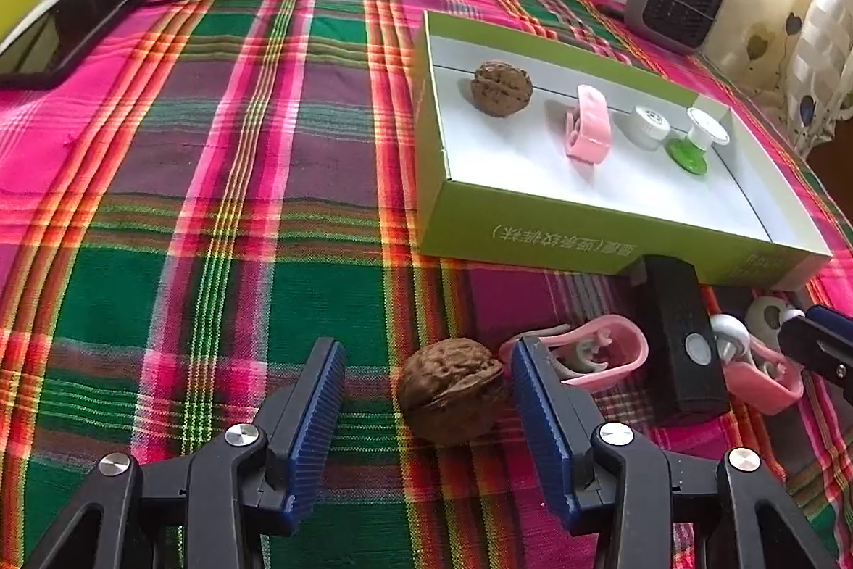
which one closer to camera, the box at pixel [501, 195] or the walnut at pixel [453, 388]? the walnut
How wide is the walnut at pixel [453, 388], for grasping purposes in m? approx. 0.030 meters
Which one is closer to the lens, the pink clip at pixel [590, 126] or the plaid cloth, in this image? the plaid cloth
